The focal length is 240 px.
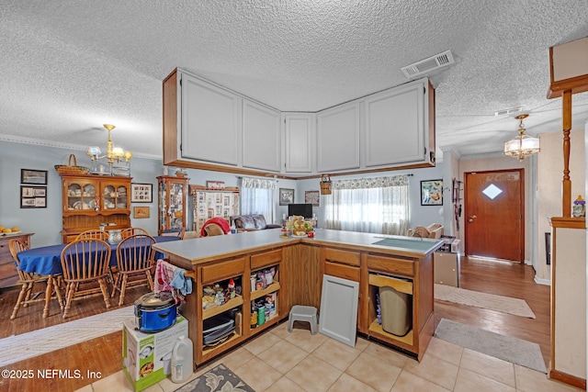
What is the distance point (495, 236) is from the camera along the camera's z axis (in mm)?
5320

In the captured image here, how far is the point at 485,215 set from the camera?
5.41m

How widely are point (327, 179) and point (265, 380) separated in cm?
204

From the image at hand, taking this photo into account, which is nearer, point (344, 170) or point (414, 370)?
point (414, 370)

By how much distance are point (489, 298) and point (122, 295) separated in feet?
15.8

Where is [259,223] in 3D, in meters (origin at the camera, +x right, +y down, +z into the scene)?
(-0.92, 0.74, 6.33)

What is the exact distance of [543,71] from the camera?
203 centimetres

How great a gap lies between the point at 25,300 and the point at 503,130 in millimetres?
7327

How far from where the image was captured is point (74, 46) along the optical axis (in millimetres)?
1696

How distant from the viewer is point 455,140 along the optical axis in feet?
14.1

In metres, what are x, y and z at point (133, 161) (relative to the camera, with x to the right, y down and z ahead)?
(-3.57, -0.78, 5.25)

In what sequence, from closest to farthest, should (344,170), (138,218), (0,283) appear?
(344,170) → (0,283) → (138,218)

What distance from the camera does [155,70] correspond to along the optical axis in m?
2.05

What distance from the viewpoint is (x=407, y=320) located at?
2.06 meters

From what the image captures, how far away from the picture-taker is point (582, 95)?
2473 mm

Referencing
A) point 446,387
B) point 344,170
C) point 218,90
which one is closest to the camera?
point 446,387

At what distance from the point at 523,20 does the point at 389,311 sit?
225cm

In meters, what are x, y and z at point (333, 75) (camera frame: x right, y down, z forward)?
(0.36, -1.09, 2.14)

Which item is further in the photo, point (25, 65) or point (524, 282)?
point (524, 282)

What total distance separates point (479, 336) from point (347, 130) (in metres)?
2.47

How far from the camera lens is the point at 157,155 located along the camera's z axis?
5539 mm

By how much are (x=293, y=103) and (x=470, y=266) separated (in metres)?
4.83

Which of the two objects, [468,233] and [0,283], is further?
[468,233]
